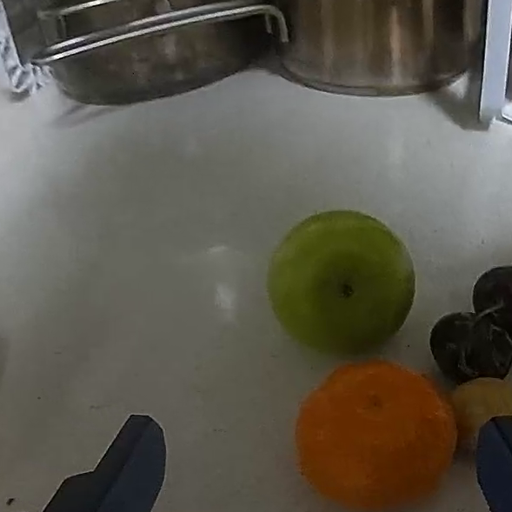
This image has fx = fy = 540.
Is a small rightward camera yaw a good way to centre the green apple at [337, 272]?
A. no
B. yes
B.
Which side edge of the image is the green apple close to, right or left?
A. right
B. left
A.
